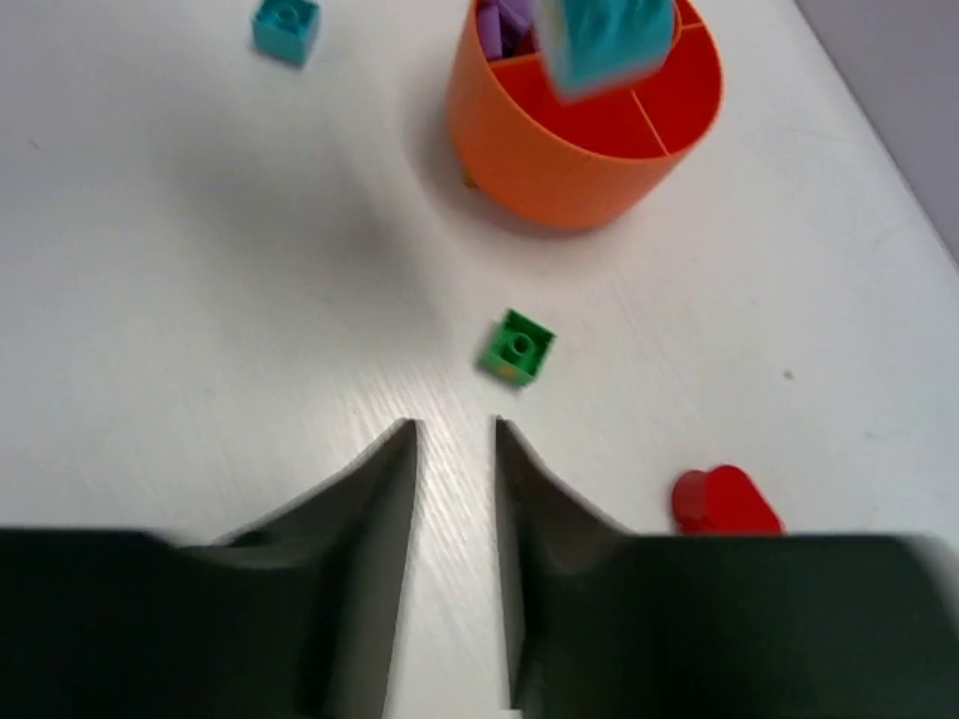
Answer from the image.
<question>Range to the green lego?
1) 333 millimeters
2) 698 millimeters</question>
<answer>1) 333 millimeters</answer>
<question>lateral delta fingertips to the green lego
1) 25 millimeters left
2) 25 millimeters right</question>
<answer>2) 25 millimeters right</answer>
